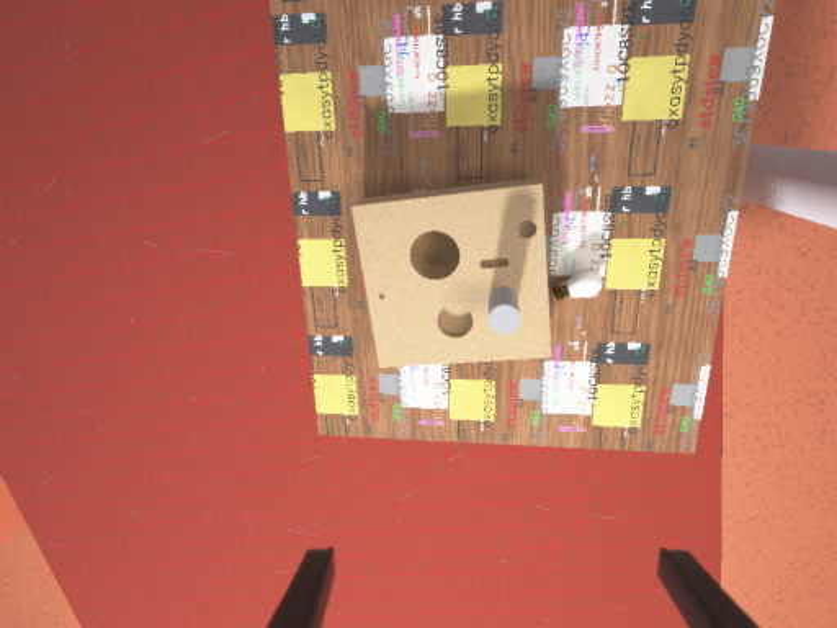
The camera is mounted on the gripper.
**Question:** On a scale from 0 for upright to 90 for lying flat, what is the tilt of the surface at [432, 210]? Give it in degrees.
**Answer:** Around 90 degrees.

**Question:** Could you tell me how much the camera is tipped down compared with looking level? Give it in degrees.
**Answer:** Around 68 degrees.

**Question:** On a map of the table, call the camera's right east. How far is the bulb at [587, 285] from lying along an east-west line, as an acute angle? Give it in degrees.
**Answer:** Around 25 degrees.

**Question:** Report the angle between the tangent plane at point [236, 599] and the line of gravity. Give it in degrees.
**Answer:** Around 90 degrees.

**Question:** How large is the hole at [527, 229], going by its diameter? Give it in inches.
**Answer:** Around 0.6 inches.

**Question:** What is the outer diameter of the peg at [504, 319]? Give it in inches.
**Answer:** Around 1.1 inches.

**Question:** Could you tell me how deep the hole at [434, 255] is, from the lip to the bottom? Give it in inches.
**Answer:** Around 1.9 inches.

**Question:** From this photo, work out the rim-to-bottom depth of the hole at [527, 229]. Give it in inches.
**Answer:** Around 0.4 inches.

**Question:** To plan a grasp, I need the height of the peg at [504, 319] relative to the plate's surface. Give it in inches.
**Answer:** Around 2.1 inches.

